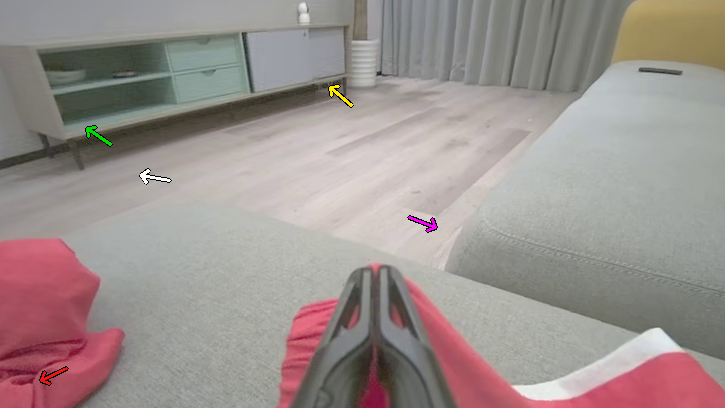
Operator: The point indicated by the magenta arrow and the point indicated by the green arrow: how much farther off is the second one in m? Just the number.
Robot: 0.54
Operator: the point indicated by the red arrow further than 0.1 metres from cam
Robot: yes
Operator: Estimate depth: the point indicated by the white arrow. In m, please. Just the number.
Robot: 1.68
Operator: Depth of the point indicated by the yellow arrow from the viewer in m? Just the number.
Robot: 3.46
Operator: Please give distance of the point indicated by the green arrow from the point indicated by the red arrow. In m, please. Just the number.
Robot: 1.89
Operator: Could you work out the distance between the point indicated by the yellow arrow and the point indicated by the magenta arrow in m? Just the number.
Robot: 2.52
